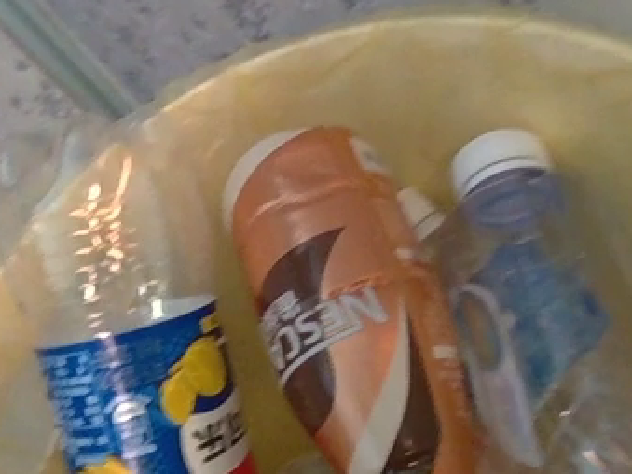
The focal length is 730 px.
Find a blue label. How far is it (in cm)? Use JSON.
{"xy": [157, 446], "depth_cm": 20.4}
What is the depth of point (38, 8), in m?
0.599
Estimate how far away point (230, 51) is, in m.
0.452
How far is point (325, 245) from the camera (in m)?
0.224
